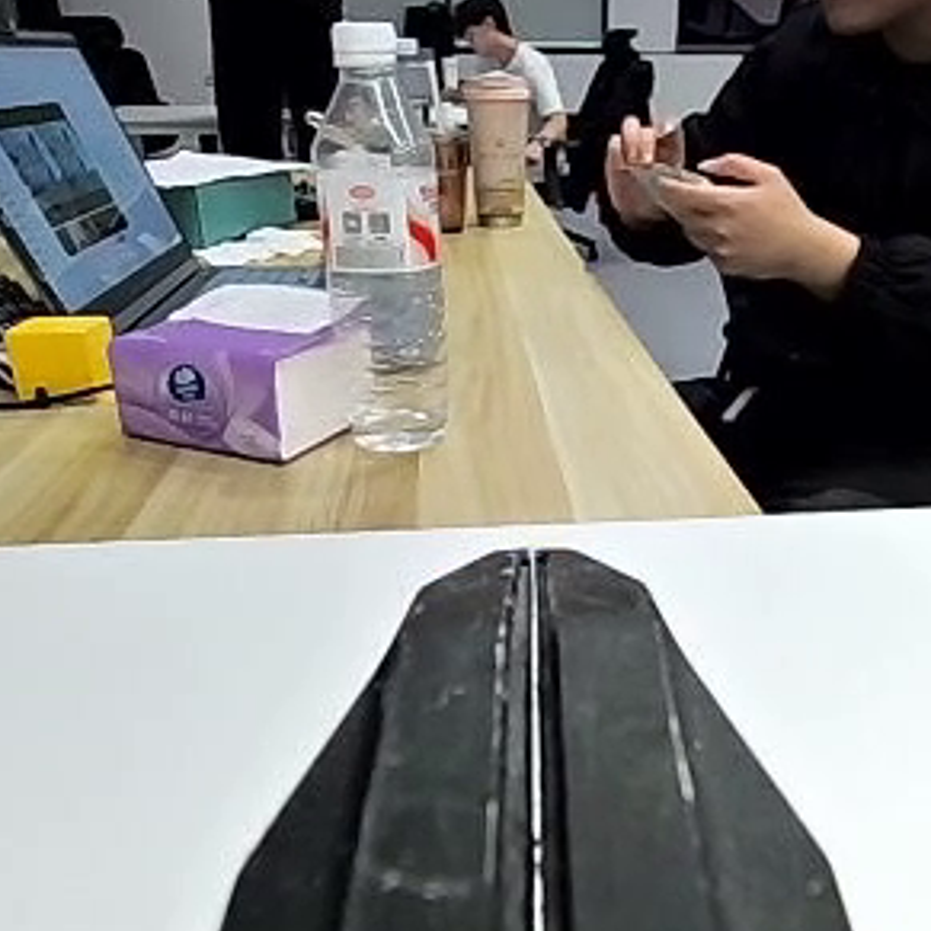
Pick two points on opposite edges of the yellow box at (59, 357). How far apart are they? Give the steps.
Physical size ≈ 5.3 cm
Edge pixels: (59, 318), (59, 398)
Apparent size = 398 - 318 = 80 px
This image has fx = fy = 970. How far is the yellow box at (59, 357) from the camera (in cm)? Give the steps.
Distance = focal length · physical size / apparent size = 970 · 5.3 / 80 = 64.3 cm
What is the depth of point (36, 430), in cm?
61.4
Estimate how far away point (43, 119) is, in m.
0.81
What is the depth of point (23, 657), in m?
0.36
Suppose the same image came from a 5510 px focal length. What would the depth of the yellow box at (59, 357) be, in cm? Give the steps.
Distance = focal length · physical size / apparent size = 5510 · 5.3 / 80 = 365.0 cm
